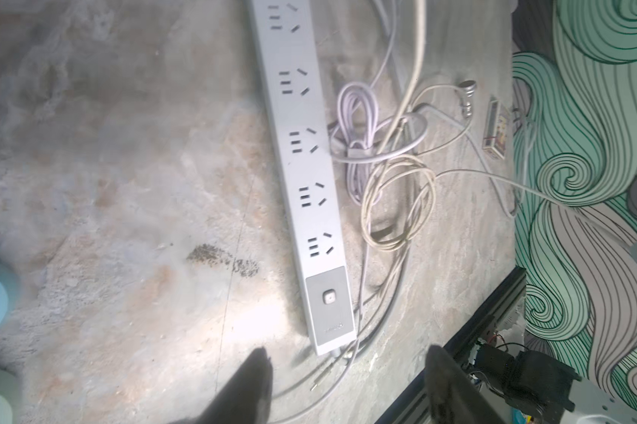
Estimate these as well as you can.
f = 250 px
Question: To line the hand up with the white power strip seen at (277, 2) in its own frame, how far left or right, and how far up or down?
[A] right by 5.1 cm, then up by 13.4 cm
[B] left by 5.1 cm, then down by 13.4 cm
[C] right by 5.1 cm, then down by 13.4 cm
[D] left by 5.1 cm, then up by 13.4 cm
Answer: [D]

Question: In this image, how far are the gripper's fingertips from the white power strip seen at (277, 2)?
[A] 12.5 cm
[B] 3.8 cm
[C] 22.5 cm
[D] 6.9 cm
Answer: [C]

